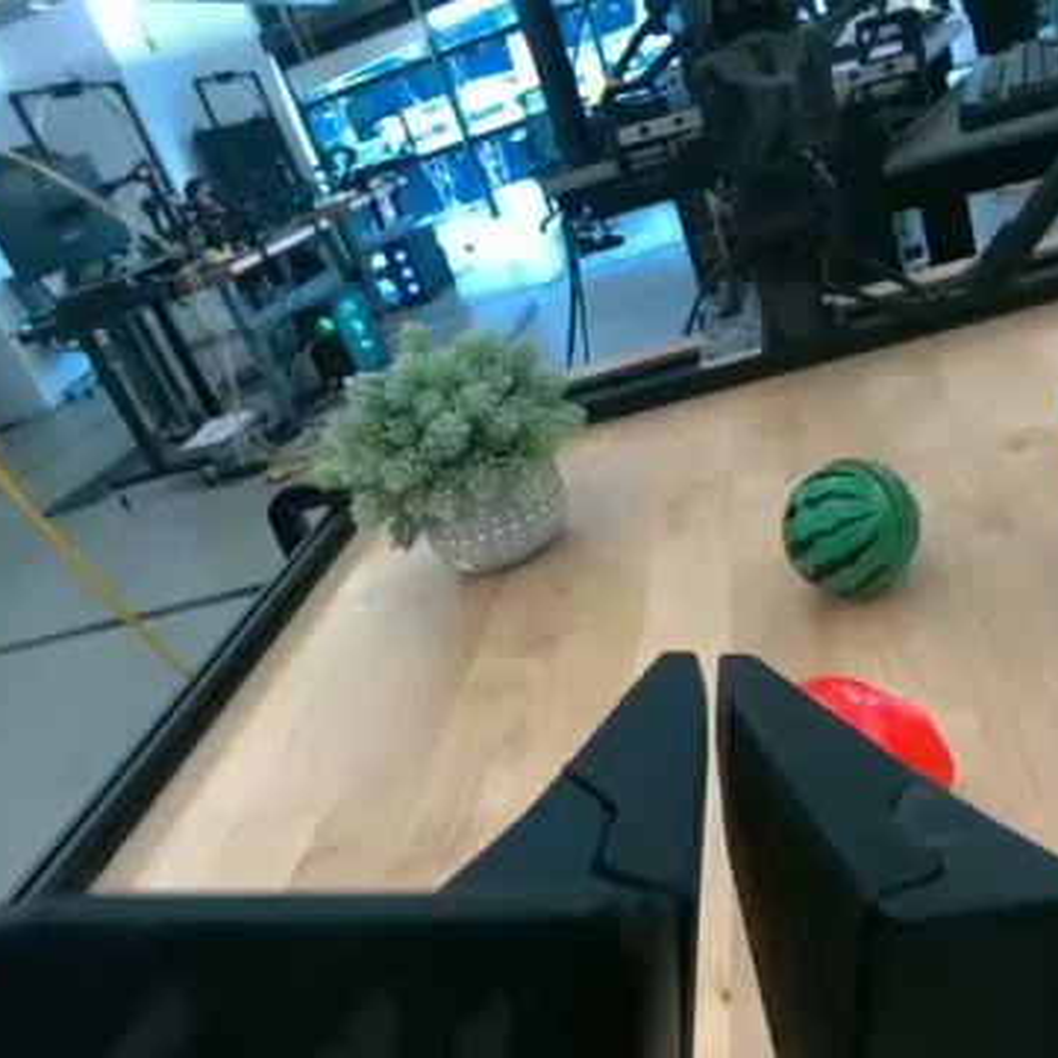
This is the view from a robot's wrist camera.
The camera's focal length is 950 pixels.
Prompt: Looking at the fuzzy pale-green potted plant, how wide is it?
Response: 5.1 inches

